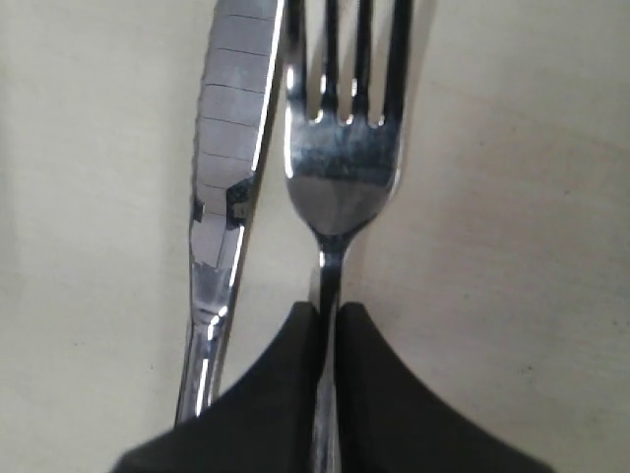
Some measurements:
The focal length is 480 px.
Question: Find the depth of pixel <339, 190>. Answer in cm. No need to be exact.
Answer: 11 cm

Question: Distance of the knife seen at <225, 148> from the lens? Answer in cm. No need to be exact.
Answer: 12 cm

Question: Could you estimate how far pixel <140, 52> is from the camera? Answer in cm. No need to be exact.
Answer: 12 cm

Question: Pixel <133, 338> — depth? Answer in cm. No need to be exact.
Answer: 15 cm

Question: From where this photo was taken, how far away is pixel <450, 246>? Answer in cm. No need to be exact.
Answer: 12 cm

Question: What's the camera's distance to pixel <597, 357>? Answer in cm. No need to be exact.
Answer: 12 cm

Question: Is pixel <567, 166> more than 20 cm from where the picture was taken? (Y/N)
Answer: N

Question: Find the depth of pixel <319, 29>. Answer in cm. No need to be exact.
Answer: 11 cm

